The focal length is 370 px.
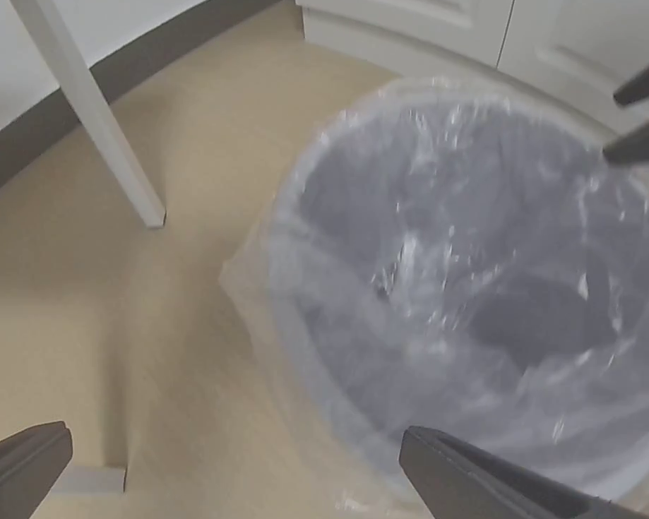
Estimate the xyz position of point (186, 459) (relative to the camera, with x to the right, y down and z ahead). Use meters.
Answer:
(-0.128, 0.202, 0.319)

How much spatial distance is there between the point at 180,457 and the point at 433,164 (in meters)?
0.35

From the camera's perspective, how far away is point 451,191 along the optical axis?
261mm

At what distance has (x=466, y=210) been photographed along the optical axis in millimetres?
271

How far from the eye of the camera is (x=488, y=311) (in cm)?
29.0

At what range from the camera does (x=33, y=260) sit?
0.43 metres

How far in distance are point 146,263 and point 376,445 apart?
406 millimetres

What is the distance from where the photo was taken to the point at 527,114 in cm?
21.7

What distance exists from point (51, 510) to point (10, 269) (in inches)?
14.27

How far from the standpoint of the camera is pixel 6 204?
0.49 m

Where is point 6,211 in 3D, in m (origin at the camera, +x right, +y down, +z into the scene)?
(-0.553, -0.086, 0.482)

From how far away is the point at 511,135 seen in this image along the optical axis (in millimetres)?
228

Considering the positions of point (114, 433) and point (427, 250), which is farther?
point (114, 433)

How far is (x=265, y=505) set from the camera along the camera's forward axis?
301 millimetres

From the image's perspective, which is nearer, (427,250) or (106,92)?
(427,250)

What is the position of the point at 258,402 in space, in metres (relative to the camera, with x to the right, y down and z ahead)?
(-0.062, 0.146, 0.354)

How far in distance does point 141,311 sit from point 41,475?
0.37 meters

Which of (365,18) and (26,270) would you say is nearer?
(26,270)

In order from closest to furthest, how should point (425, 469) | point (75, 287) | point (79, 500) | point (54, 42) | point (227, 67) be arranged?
1. point (425, 469)
2. point (54, 42)
3. point (79, 500)
4. point (75, 287)
5. point (227, 67)

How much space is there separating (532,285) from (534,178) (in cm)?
7.8

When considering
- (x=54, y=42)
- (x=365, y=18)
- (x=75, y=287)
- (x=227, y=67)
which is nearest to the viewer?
(x=54, y=42)

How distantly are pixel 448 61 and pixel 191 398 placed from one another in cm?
61.9

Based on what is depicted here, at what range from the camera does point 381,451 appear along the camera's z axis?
12.2 centimetres
